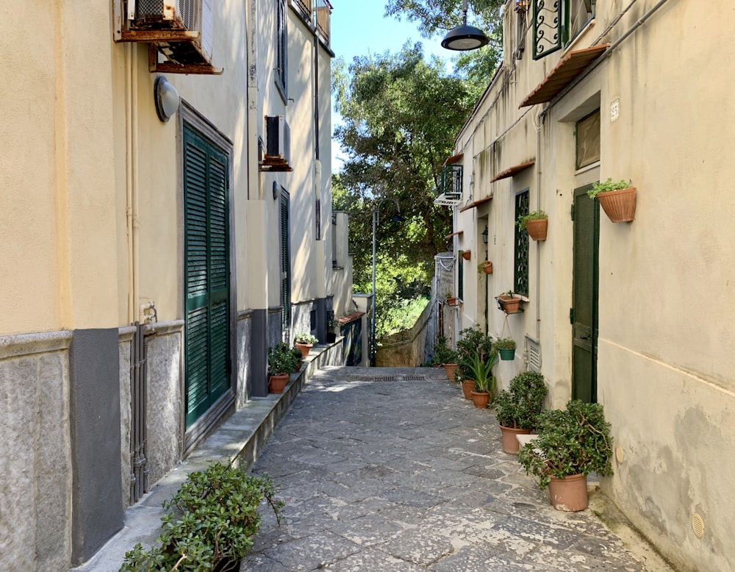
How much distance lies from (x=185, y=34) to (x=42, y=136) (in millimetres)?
1112

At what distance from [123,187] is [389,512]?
8.97ft

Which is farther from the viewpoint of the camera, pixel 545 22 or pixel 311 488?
pixel 545 22

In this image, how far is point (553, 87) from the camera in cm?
495

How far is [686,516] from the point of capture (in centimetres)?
305

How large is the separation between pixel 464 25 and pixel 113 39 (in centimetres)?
500

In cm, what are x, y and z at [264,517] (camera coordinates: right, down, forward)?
(-70, 157, 404)

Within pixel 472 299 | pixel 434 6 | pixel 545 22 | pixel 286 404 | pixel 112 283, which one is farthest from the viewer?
pixel 434 6

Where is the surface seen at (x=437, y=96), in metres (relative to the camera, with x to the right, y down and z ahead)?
(2.15, -5.80, 18.33)

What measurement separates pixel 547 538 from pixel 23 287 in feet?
10.5

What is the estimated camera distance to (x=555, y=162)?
17.5 feet

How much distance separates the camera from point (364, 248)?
22.6 meters

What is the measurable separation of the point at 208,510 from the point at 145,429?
2.93 ft

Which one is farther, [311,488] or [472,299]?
[472,299]

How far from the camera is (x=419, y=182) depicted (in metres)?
20.3

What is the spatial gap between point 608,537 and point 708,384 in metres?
1.39

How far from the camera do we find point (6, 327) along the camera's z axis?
7.82 feet

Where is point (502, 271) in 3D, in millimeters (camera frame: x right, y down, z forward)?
(1771, -188, 7859)

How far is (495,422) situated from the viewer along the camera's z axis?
6871 mm

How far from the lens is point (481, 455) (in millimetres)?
5512

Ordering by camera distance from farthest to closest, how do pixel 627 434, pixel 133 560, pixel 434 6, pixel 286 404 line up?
pixel 434 6 > pixel 286 404 > pixel 627 434 > pixel 133 560

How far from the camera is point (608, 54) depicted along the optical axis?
409 centimetres

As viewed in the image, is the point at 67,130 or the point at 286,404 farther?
the point at 286,404
